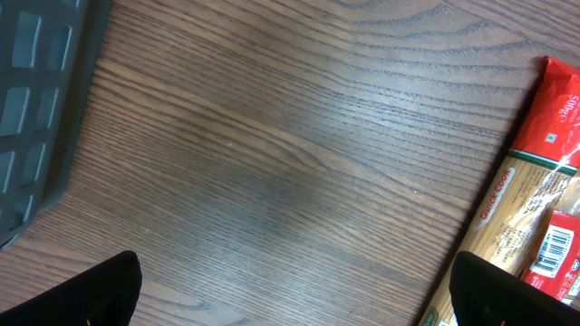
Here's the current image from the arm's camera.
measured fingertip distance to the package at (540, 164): 19.9 cm.
